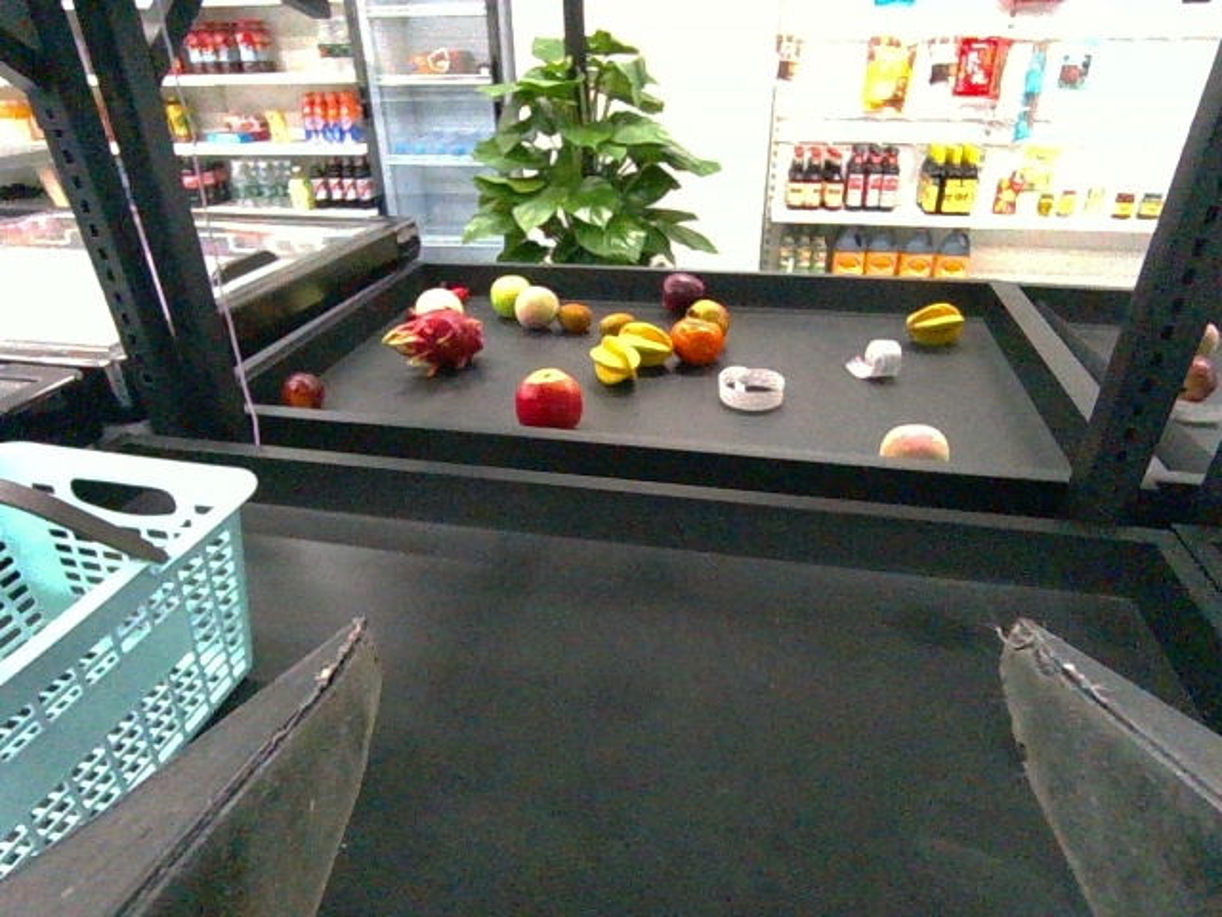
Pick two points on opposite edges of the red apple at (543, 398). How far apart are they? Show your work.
Real size ≈ 9.1 cm
Edges: (516, 398), (581, 398)
Apparent size = 581 − 516 = 65 px
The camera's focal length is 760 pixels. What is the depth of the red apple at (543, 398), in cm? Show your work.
Distance = focal length × real size ÷ apparent size = 760 × 9.1 ÷ 65 = 106.4 cm
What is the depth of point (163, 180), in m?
0.82
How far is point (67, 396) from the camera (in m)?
0.91
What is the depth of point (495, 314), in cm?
154.1
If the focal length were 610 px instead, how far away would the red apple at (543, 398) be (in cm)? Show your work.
Distance = focal length × real size ÷ apparent size = 610 × 9.1 ÷ 65 = 85.4 cm
